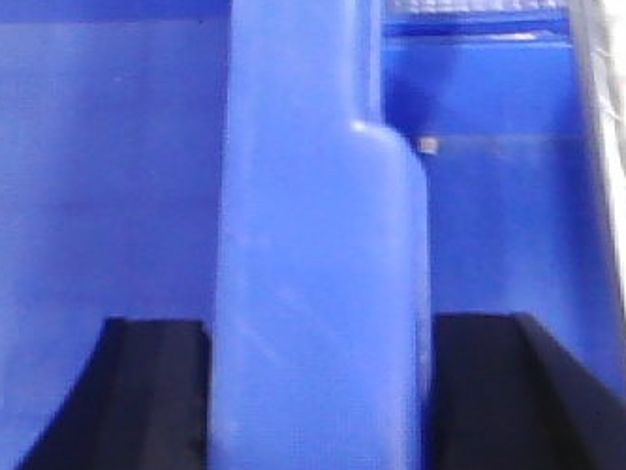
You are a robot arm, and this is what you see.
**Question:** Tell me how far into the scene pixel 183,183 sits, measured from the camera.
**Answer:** 29.2 centimetres

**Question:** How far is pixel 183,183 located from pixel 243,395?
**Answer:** 19.9 centimetres

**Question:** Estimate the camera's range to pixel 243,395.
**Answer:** 9.8 centimetres

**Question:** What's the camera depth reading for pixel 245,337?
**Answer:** 10.1 centimetres

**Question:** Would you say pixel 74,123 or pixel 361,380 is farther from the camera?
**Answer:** Pixel 74,123

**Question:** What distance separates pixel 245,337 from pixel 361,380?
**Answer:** 1.3 centimetres

